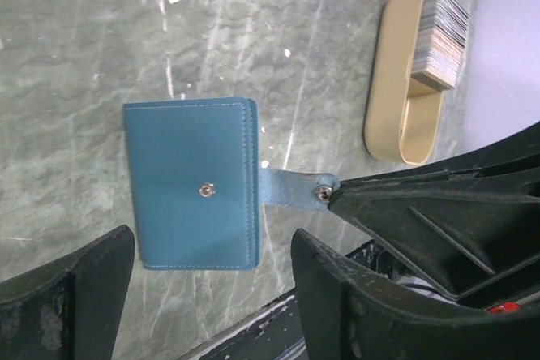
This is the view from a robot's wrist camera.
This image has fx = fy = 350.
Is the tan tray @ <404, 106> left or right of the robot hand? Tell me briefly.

With the gripper as reference, the tan tray @ <404, 106> sits to the right.

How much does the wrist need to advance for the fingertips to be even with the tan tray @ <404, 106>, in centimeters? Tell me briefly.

The along-axis distance from the fingertips to the tan tray @ <404, 106> works out to 20.8cm.

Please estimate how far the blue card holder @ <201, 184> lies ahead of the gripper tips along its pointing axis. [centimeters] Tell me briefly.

The approach depth from the fingertips to the blue card holder @ <201, 184> is about 4.9cm.

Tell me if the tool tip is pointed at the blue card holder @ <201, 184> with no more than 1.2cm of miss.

No

